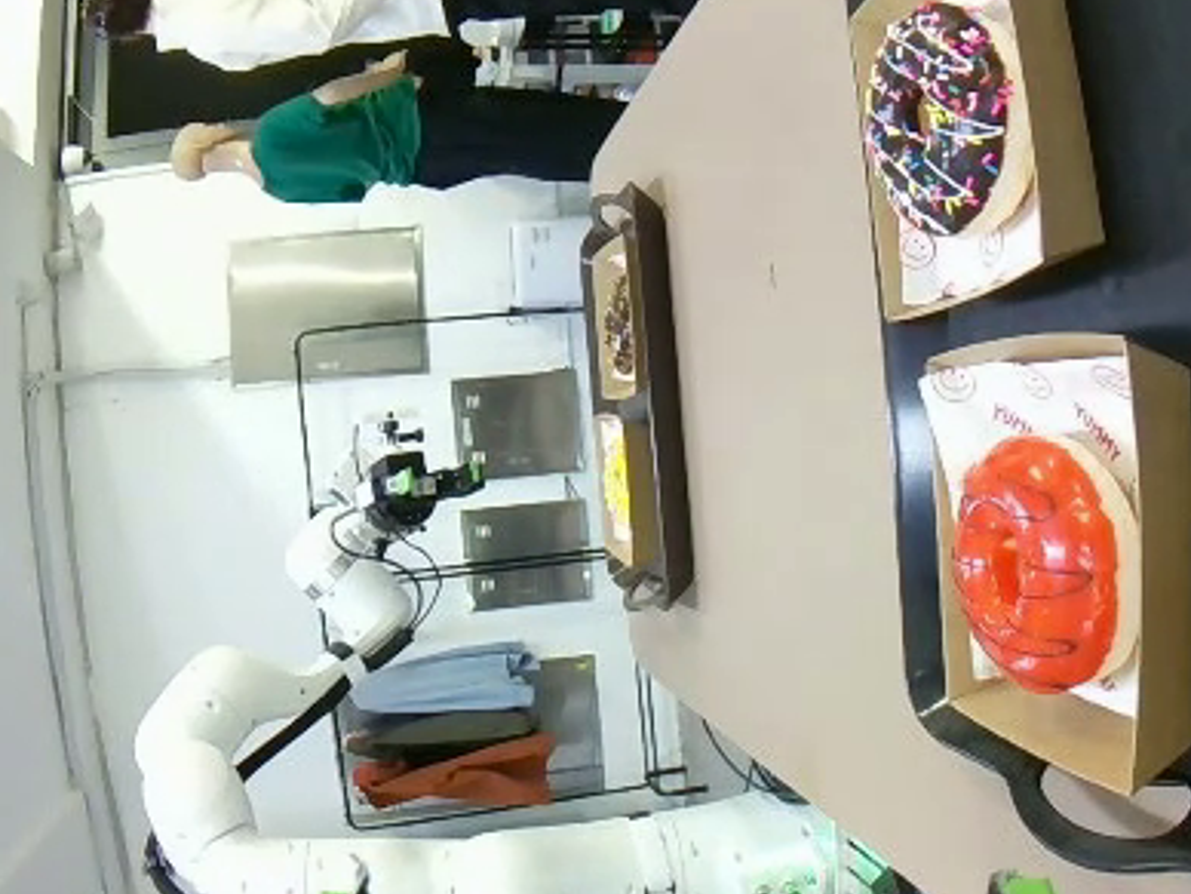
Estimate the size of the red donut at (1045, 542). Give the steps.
Physical span ~ 8.5 cm
Edges: (1046, 440), (1046, 692)
Apparent span = 692 - 440 = 252 px
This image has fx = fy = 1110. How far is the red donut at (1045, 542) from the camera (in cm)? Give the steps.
Distance from the camera = focal length * physical span / apparent span = 1110 * 8.5 / 252 = 37.4 cm
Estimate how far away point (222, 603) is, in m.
4.238
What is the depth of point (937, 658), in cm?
48.4
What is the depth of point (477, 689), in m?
4.360
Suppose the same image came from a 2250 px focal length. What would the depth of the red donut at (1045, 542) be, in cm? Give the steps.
Distance from the camera = focal length * physical span / apparent span = 2250 * 8.5 / 252 = 75.9 cm
